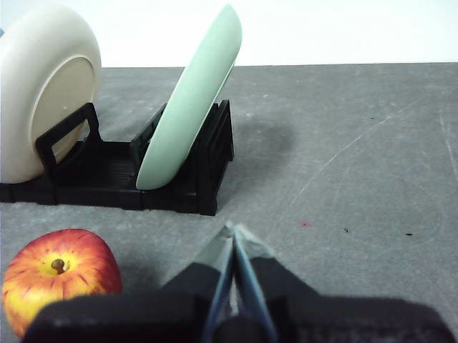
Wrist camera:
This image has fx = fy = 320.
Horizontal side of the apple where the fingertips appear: right
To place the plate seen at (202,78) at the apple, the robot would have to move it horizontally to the left in the image.
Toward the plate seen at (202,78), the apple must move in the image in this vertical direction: up.
